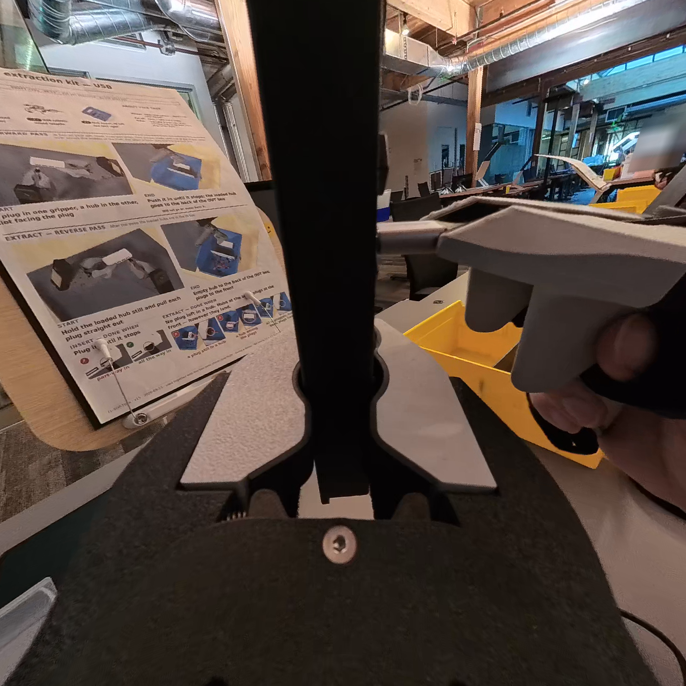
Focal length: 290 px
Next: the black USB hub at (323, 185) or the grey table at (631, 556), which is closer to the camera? the black USB hub
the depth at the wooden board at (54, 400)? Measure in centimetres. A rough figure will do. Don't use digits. twenty-eight centimetres
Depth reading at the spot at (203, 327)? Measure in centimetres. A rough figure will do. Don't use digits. thirty-seven centimetres
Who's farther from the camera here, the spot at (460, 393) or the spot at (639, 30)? the spot at (639, 30)
